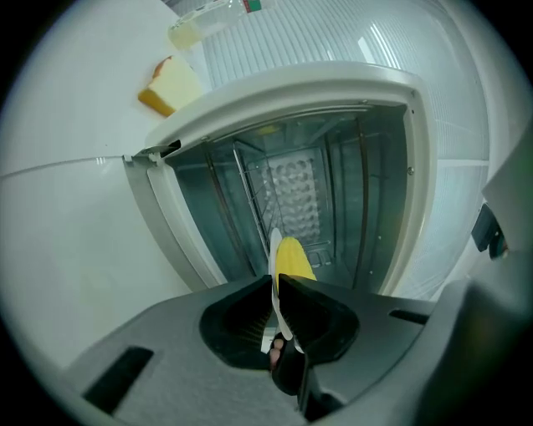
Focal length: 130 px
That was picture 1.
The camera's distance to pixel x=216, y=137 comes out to 88 millimetres.
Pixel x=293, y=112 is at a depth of 74 millimetres.
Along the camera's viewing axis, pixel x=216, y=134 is 82 millimetres out.
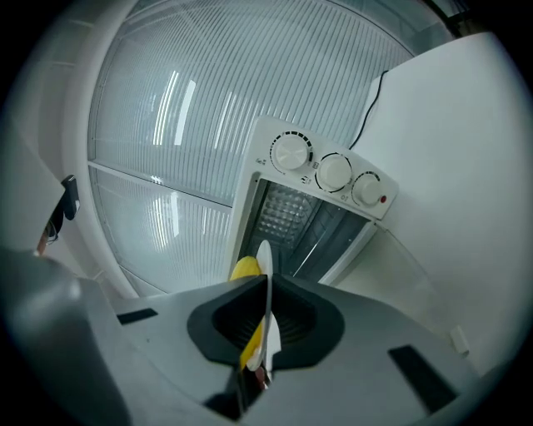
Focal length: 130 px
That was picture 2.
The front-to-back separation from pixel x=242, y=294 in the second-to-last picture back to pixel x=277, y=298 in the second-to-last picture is 32 millimetres.
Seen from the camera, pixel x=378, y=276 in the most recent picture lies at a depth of 165 millimetres.
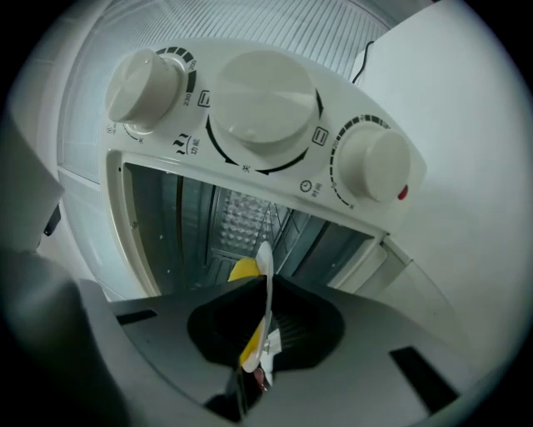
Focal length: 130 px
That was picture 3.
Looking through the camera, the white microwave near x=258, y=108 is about 49 millimetres away.
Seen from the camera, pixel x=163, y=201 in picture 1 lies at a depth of 101 millimetres.
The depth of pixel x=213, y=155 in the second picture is 414 millimetres.
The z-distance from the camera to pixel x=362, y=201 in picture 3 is 68 millimetres.
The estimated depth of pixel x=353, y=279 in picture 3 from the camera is 117 millimetres.
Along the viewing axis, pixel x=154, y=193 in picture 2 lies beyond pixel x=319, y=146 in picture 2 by 341 millimetres.
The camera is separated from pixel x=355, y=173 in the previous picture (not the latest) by 149 millimetres.
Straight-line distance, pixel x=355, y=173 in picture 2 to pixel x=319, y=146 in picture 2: 64 millimetres.
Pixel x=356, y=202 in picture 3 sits 68 millimetres from the camera.
